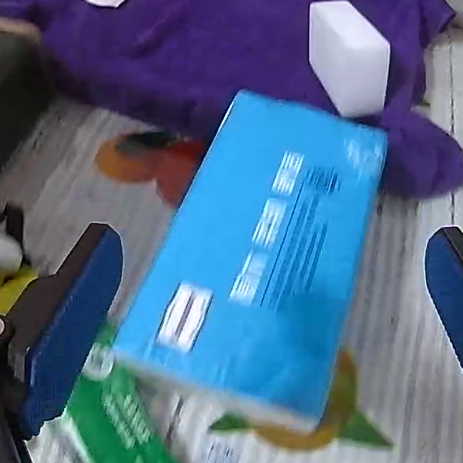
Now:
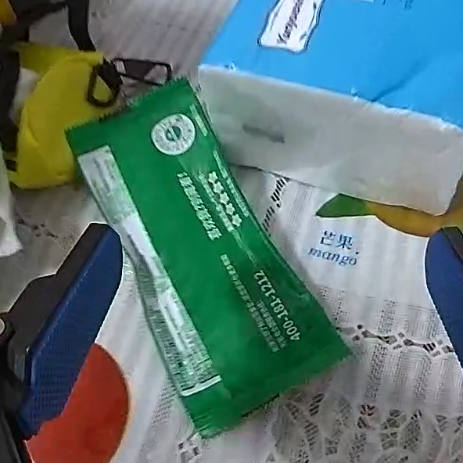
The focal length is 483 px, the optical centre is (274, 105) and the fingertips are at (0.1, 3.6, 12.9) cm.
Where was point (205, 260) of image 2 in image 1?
[123, 461]
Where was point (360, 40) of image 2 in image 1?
[236, 344]
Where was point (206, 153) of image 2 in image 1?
[122, 381]
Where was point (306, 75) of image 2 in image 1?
[190, 371]
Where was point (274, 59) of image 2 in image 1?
[166, 356]
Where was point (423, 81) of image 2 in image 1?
[282, 379]
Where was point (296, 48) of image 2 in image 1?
[184, 347]
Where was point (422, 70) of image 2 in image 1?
[283, 370]
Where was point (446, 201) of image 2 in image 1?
[313, 424]
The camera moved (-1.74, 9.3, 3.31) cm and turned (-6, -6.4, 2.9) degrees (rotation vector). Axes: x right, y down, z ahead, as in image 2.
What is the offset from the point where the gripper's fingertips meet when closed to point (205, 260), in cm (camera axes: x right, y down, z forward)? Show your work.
In image 1: (123, 461)
Lens distortion: too large to triangulate
Depth ≈ 15.5 cm
Right of the camera ≈ -2.3 cm
Down from the camera ≈ 5.2 cm
Offset = (right, down, depth) - fingertips = (-2.3, 5.2, 15.5) - (0.1, 3.6, 12.9) = (-2.4, 1.6, 2.6) cm
Between the fingers? no
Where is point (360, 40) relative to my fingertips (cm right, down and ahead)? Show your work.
In image 1: (236, 344)
Lens distortion: too large to triangulate
Depth ≈ 14.5 cm
Right of the camera = (x - centre x) * depth / focal length = (360 - 274) * 14.5 / 483 = 2.6 cm
Down from the camera = (y - centre y) * depth / focal length = (40 - 105) * 14.5 / 483 = -2.0 cm
Offset = (right, down, depth) - fingertips = (2.6, -2.0, 14.5) - (0.1, 3.6, 12.9) = (2.5, -5.6, 1.6) cm
Between the fingers? no
